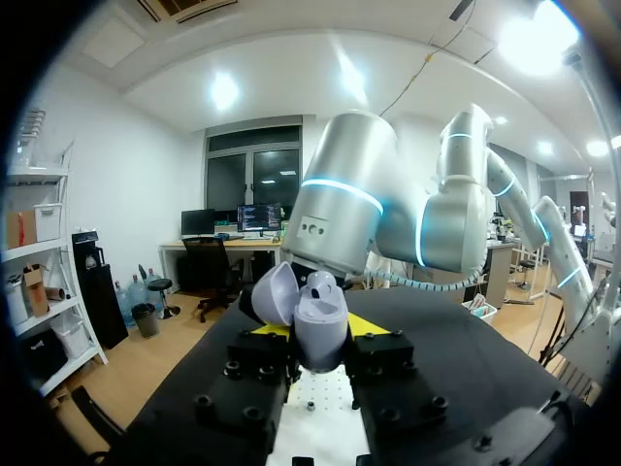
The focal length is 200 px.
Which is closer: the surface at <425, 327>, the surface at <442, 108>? the surface at <425, 327>
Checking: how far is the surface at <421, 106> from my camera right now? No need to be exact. roughly 2.1m
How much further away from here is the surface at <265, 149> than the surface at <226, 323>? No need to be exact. roughly 2.4m
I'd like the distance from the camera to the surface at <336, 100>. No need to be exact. roughly 2.2m
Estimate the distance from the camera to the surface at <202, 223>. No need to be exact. roughly 2.4m
